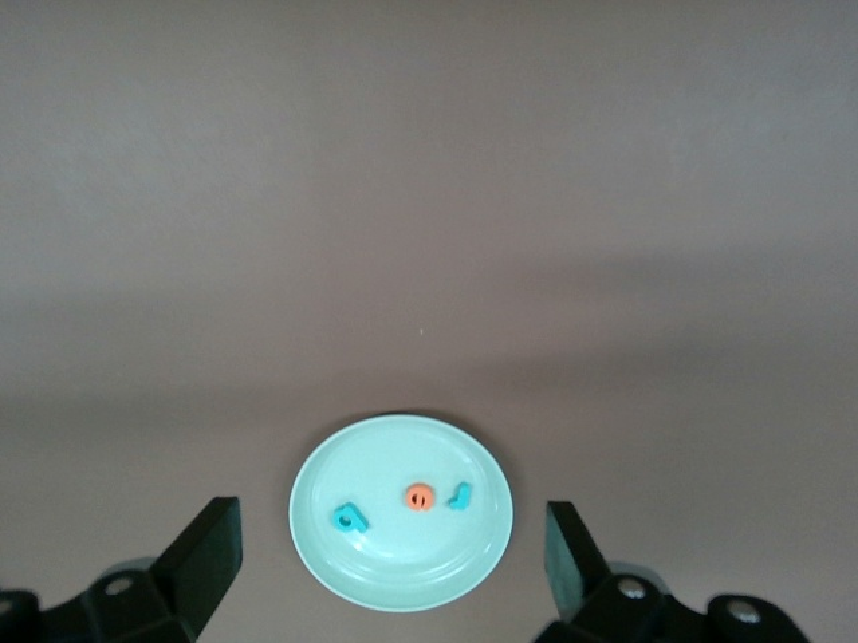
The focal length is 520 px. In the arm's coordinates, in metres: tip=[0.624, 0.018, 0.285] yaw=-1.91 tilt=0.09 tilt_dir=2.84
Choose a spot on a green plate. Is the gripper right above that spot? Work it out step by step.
Green plate: pixel (322, 536)
Going straight down, the gripper lands at: (415, 324)
Offset right in the picture ~ -0.090 m
Offset up in the picture ~ -0.201 m
Picture right, in the arm's axes = (cos(yaw), sin(yaw)) = (cos(-1.91), sin(-1.91)) = (-0.333, -0.943)
Picture up, in the arm's axes = (-sin(yaw), cos(yaw)) = (0.943, -0.333)
Move = offset right * picture right + offset up * picture up = -0.090 * (-0.333, -0.943) + (-0.201) * (0.943, -0.333) = (-0.160, 0.152) m
New position = tip + move = (0.624, 0.018) + (-0.160, 0.152) = (0.464, 0.170) m
Distance to move = sqrt((-0.160)**2 + 0.152**2) = 0.221 m
Lined up (within 0.02 m)? 0.221 >= 0.02, so no
